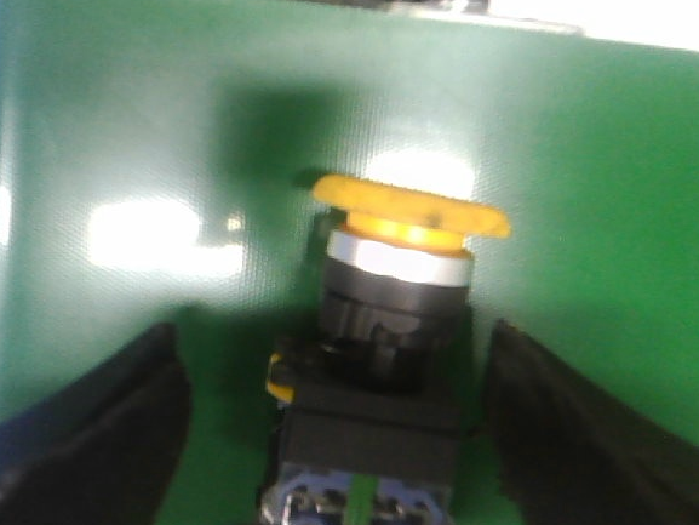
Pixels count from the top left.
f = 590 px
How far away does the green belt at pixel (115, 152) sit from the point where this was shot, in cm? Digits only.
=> 13.2
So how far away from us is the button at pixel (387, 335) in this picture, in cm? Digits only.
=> 10.5
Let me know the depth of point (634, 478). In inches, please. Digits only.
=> 2.9
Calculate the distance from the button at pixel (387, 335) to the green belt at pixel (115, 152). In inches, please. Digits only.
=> 3.0
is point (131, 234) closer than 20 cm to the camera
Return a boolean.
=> True
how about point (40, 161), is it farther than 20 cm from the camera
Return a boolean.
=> False
